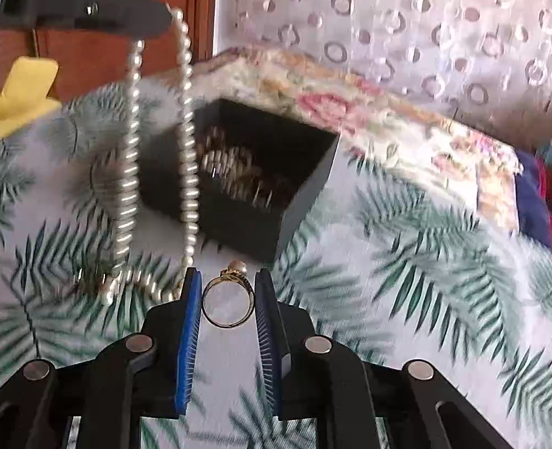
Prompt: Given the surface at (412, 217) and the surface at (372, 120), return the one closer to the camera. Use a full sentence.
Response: Between the surface at (412, 217) and the surface at (372, 120), the one more in the foreground is the surface at (412, 217).

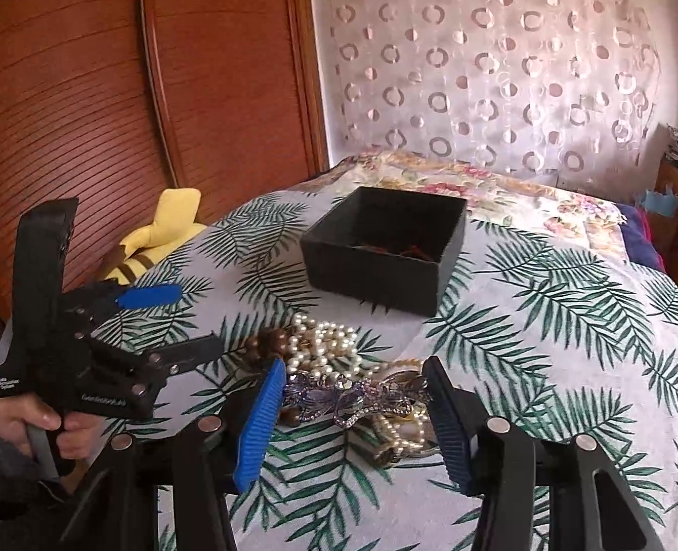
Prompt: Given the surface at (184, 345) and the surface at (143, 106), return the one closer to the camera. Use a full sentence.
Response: Between the surface at (184, 345) and the surface at (143, 106), the one more in the foreground is the surface at (184, 345).

